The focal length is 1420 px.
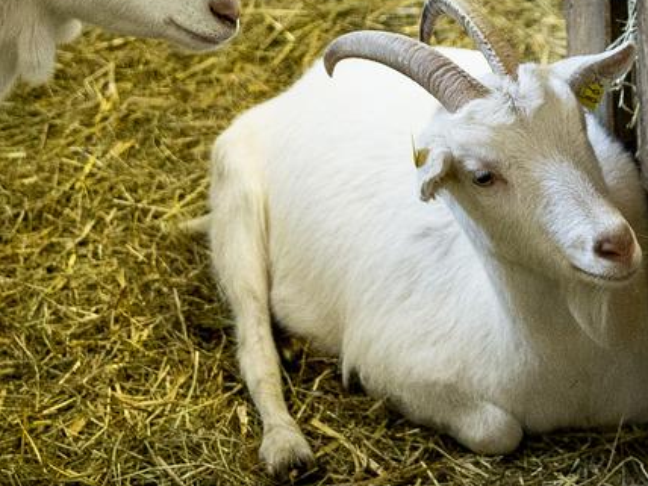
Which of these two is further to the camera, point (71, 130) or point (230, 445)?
point (71, 130)

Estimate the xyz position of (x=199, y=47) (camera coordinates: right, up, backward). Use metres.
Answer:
(-0.31, 0.48, -3.52)

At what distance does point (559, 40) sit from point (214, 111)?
1.33 metres

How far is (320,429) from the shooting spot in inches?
163

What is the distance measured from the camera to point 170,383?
4348mm

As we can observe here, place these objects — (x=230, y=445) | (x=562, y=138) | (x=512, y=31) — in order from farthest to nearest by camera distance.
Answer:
1. (x=512, y=31)
2. (x=230, y=445)
3. (x=562, y=138)

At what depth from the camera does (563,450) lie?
12.8ft

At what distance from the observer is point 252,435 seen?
4.11m

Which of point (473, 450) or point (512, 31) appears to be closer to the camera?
point (473, 450)

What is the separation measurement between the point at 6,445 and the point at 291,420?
0.81 m

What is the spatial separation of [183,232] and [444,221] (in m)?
1.04

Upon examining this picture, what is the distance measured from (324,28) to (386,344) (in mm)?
1989

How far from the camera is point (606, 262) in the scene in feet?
10.7

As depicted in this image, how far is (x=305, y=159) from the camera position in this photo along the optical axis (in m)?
4.59

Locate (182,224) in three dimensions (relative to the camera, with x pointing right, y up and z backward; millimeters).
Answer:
(-477, 63, -4852)

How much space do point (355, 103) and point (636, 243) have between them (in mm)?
1520

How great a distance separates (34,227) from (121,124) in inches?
25.1

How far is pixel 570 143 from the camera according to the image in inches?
136

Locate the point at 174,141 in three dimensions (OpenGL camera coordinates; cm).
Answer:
(-55, 38, -530)

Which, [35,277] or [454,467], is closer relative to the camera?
[454,467]

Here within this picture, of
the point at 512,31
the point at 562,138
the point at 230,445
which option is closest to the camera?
the point at 562,138

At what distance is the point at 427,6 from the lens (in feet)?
12.3

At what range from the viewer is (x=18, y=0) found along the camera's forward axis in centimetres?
343
